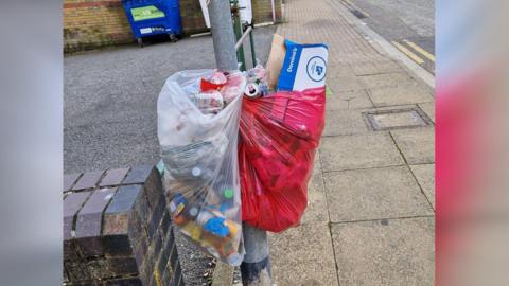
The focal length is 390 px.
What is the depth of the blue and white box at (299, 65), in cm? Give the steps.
Edge pixels: (279, 73), (326, 73)
Real size ≈ 18.3 cm
Size in pixels = 326 - 279 = 47 px
Distance from the camera = focal length · real size / size in pixels = 390 · 18.3 / 47 = 151.9 cm
